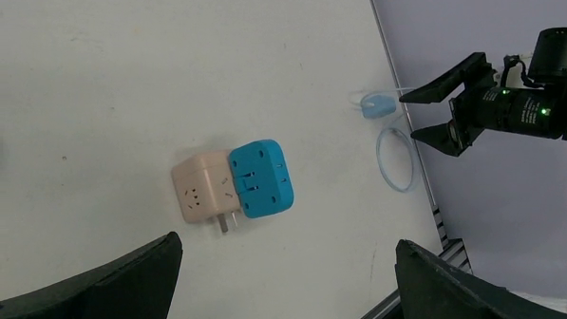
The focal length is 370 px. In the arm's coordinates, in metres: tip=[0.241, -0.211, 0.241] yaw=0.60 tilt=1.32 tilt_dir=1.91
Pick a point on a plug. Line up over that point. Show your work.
Plug: pixel (203, 182)
Spot straight below the gripper: (102, 285)
Error right in the image ≈ 0.053 m
Error up in the image ≈ 0.091 m
Image right, in the arm's axes = (cos(yaw), sin(yaw)) = (cos(0.60), sin(0.60)) = (0.825, 0.565)
Image up, in the arm's axes = (-sin(yaw), cos(yaw)) = (-0.565, 0.825)
Move = error right × image right + error up × image up = 0.053 × (0.825, 0.565) + 0.091 × (-0.565, 0.825) = (-0.008, 0.105) m
Target = tip + move = (0.241, -0.211) + (-0.008, 0.105) = (0.233, -0.106) m
Distance to move = √((-0.008)² + 0.105²) = 0.105 m
Lined up before the move (within 0.02 m)? 0.105 ≥ 0.02, so no
